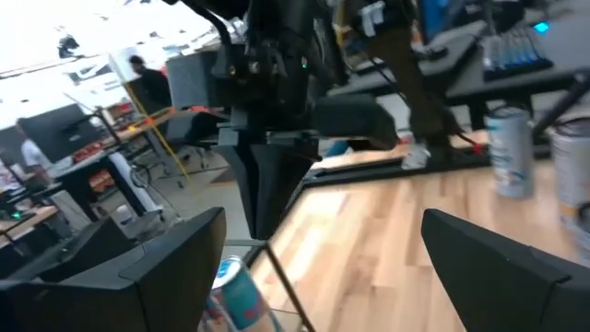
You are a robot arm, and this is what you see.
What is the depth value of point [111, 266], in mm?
Point [111, 266] sits about 63mm away.
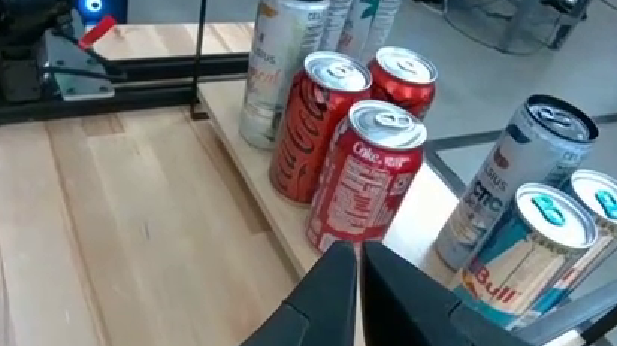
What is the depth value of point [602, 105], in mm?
Point [602, 105] sits about 2858mm away.
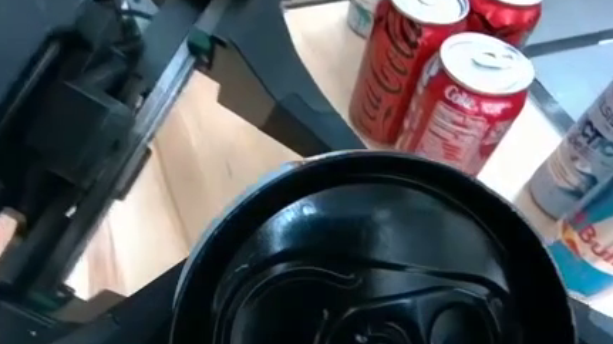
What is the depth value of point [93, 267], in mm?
Point [93, 267] sits about 351mm away.
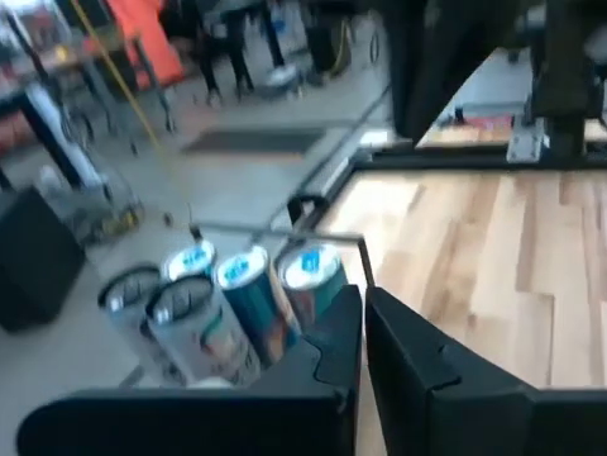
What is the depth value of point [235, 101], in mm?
Point [235, 101] sits about 4751mm away.
